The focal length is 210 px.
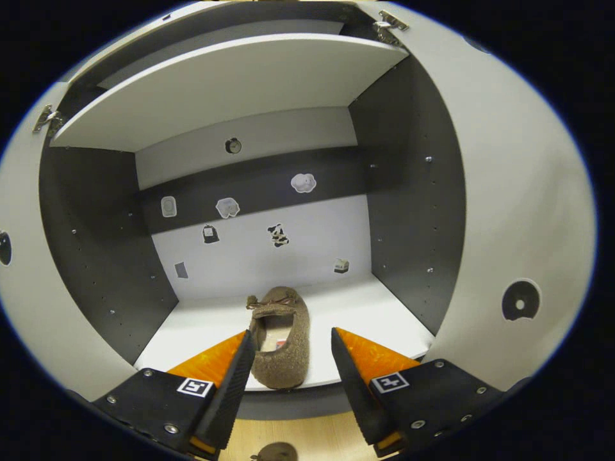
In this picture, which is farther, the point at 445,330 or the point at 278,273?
the point at 278,273

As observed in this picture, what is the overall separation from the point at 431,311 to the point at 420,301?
0.03m

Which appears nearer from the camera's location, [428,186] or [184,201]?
[428,186]

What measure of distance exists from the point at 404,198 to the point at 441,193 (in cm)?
8.6

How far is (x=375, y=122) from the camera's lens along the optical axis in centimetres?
28.8

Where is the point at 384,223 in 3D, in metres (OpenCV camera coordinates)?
(0.148, -0.015, 0.369)

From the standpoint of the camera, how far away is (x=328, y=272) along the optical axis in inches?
18.38

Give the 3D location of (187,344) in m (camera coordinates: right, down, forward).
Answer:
(-0.211, 0.234, 0.264)

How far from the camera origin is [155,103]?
0.17 meters

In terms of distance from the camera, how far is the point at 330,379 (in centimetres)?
19.5

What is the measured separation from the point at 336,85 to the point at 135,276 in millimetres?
547

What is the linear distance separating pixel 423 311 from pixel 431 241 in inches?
5.13

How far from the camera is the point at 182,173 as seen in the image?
1.150 feet

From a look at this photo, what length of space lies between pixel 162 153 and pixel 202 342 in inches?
17.48

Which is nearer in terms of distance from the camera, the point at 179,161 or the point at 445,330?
the point at 445,330

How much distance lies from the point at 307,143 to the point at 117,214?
0.41 meters

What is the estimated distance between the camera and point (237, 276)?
0.43m

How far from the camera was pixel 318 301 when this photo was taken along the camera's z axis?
1.310 ft

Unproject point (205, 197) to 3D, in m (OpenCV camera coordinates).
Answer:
(-0.207, -0.079, 0.374)

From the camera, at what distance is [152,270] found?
34.7 centimetres

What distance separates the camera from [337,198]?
42.2 centimetres
